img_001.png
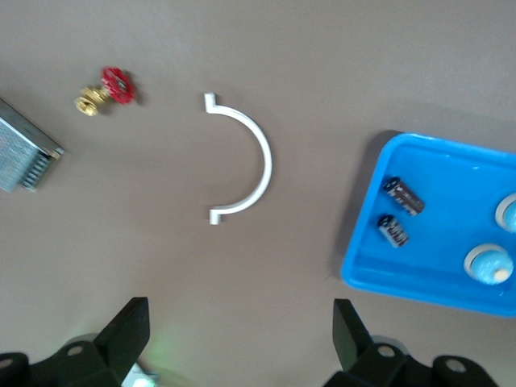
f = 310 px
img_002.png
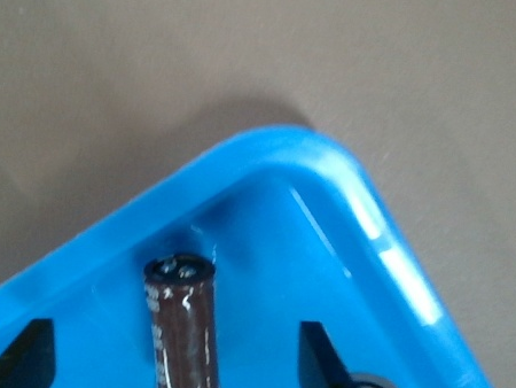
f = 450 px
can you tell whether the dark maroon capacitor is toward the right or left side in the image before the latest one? right
